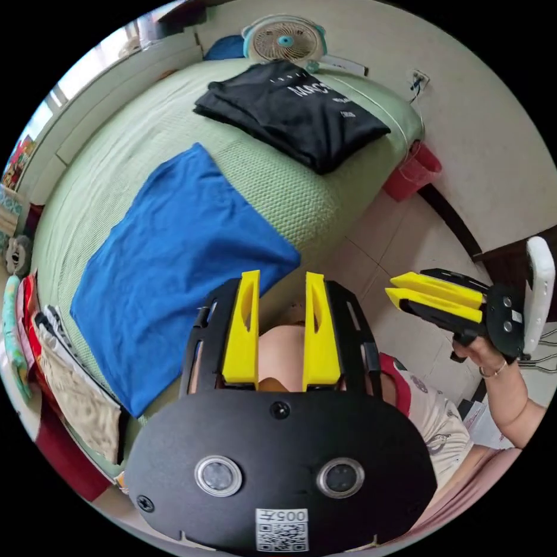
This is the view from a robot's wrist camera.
true distance the spot at <262, 192> to the spot at <249, 367>: 25.4 centimetres
true distance the spot at <349, 162> to the spot at <236, 220>: 24.1 centimetres
point-to-point distance the spot at <136, 316>–the spot at <414, 251>: 122.3 centimetres
viewer distance to the spot at <349, 162>: 25.9 centimetres
depth at the spot at <262, 192>: 24.8 centimetres
the spot at <168, 355> camera range: 22.4 centimetres
